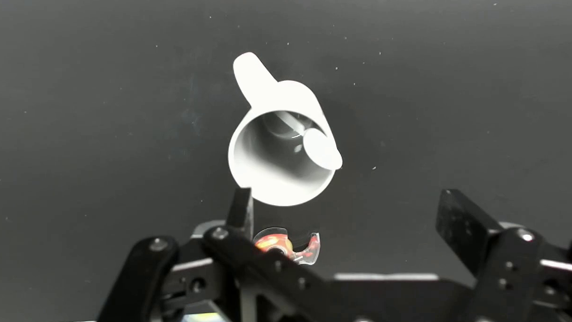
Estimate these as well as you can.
How far is the spoon at (322, 150) from where the picture was taken?
A. 253.7 cm
B. 57.2 cm
C. 120.5 cm
D. 27.2 cm
D. 27.2 cm
Guess how far the spot at pixel (250, 251) is from the lens.
A. 10.4 cm
B. 5.8 cm
C. 18.4 cm
D. 3.3 cm
A. 10.4 cm
The spot at pixel (466, 20) — depth?
A. 23.4 cm
B. 10.9 cm
C. 34.3 cm
D. 16.0 cm
C. 34.3 cm
Camera distance of the spot at pixel (104, 182)?
A. 73.5 cm
B. 43.7 cm
B. 43.7 cm
Quick one: the spot at pixel (420, 50) nearer the lens than the spot at pixel (500, 198)?
A. No
B. Yes
B. Yes
Seen from the camera, which is farther off, the spot at pixel (317, 3) or the spot at pixel (87, 141)?
A. the spot at pixel (87, 141)
B. the spot at pixel (317, 3)
A. the spot at pixel (87, 141)
Kindly provide the distance between the spot at pixel (317, 3) and the spoon at (322, 150).
A. 16.2 cm
B. 55.8 cm
C. 30.0 cm
A. 16.2 cm
